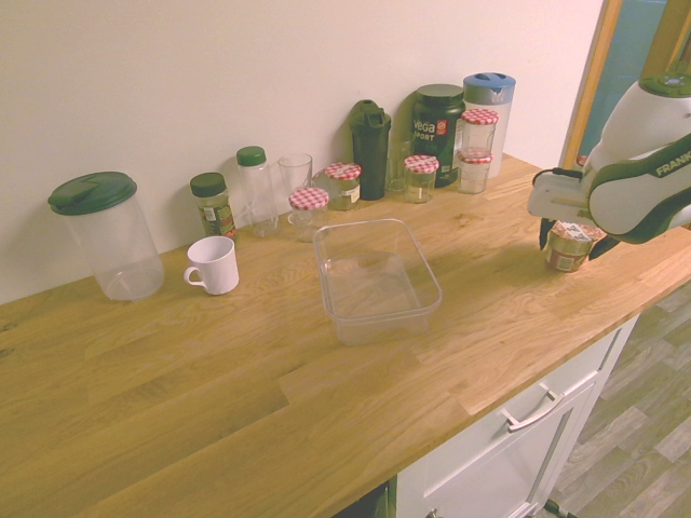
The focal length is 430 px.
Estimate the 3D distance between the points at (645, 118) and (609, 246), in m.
0.28
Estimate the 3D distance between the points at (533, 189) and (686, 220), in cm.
23.6
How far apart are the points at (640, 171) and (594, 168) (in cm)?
15.8
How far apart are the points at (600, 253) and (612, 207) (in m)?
0.29
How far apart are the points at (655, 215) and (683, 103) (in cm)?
14.3
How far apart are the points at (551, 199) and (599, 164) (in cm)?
9.9
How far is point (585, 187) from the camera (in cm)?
62.8
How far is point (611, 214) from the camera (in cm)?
49.1
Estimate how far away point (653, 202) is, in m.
0.45
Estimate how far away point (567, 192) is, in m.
0.66
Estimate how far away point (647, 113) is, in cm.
50.6
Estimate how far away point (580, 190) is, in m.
0.65
